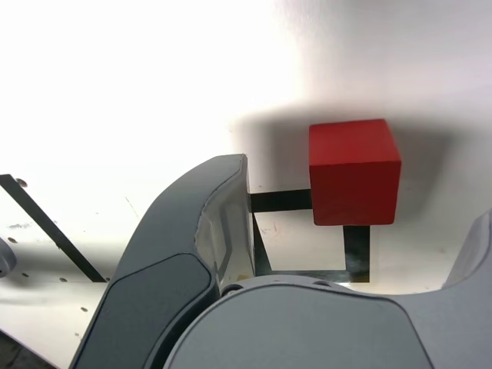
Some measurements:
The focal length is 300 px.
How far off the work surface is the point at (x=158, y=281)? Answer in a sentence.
Relative to the work surface, the height of the point at (x=158, y=281) is 120 mm.
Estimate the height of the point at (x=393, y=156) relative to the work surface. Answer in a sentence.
Measured up from the work surface, the point at (x=393, y=156) is at 42 mm.
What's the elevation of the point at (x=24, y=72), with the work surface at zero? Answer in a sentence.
Relative to the work surface, the height of the point at (x=24, y=72) is 0 mm.
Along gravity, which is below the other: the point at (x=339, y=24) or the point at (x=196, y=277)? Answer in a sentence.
The one that's lower is the point at (x=339, y=24).
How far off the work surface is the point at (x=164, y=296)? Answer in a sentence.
Relative to the work surface, the height of the point at (x=164, y=296) is 124 mm.
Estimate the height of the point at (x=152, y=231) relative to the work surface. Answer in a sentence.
Relative to the work surface, the height of the point at (x=152, y=231) is 104 mm.
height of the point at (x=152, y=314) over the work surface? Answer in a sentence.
Measured up from the work surface, the point at (x=152, y=314) is at 128 mm.
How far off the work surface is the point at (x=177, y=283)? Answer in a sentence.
The point at (x=177, y=283) is 120 mm above the work surface.
